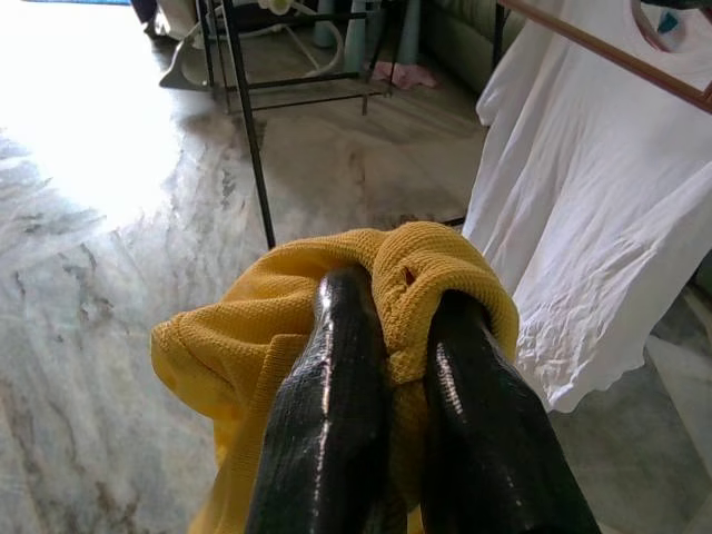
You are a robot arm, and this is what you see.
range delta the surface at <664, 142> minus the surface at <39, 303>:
-484 mm
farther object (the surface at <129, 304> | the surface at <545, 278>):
The surface at <129, 304>
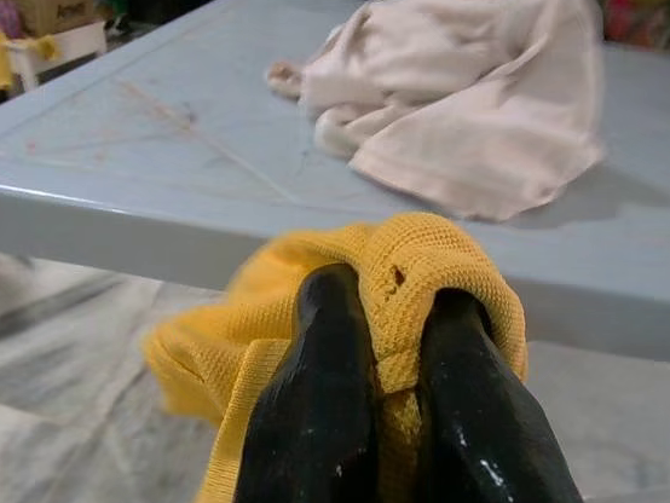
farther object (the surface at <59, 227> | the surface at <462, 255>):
The surface at <59, 227>
